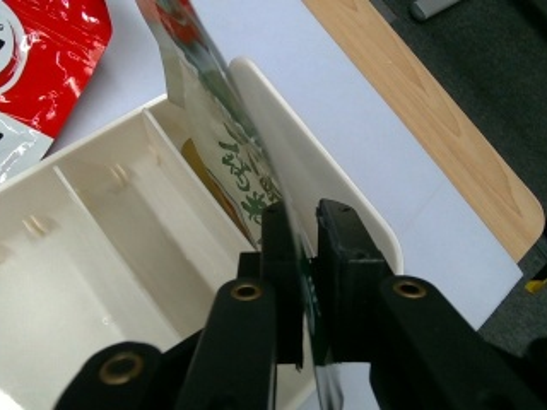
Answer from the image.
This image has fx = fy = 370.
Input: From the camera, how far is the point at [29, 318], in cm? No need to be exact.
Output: 19 cm
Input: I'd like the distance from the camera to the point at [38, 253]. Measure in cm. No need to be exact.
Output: 20 cm
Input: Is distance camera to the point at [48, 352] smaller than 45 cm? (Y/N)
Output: Y
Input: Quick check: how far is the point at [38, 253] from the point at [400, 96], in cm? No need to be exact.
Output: 28 cm
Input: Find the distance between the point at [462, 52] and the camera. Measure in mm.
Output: 1240 mm
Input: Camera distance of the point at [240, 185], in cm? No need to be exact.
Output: 15 cm
